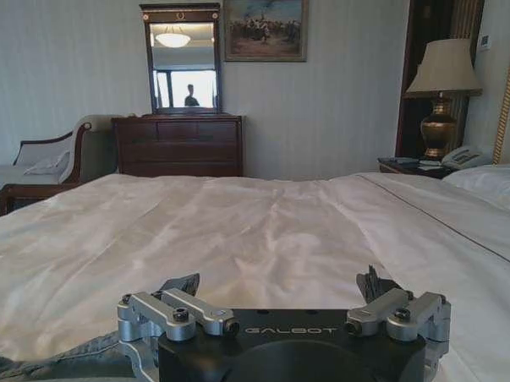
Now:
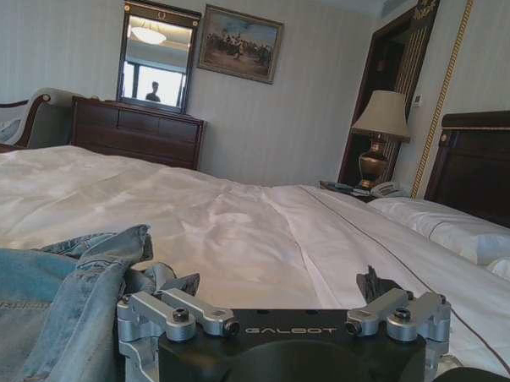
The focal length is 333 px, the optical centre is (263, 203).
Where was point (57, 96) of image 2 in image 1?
[97, 122]
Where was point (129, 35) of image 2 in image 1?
[154, 44]
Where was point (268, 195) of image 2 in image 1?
[327, 192]
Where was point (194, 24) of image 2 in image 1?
[214, 16]
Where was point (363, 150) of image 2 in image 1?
[423, 114]
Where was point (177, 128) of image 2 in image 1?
[216, 130]
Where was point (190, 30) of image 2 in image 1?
[211, 24]
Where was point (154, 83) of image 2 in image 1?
[189, 85]
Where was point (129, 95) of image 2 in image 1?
[166, 104]
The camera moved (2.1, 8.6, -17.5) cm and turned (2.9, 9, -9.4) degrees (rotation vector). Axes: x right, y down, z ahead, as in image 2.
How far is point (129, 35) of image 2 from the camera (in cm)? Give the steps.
Match in image 1: (154, 44)
Lens distortion: small
Corrected for the turn = (154, 44) rotated by (-2.9, -9, 9.4) degrees = (124, 35)
Shift in x = 124 - 129 = -5 px, too small to triangulate
Depth by eye ~ 324.0 cm
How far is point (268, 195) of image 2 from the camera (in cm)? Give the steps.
Match in image 1: (327, 192)
Lens distortion: small
Corrected for the turn = (327, 192) rotated by (-2.9, -9, 9.4) degrees = (274, 215)
Shift in y = 215 - 195 = 20 px
Pixels from centre = 215 - 203 = 12 px
Depth = (focal length * move down - pixels from centre * move ahead) / shift = (333 * 8.6 - 12 * (-17.5)) / 20 = (2863.8 - (-210)) / 20 = 3073.8 / 20 = 153.7 cm
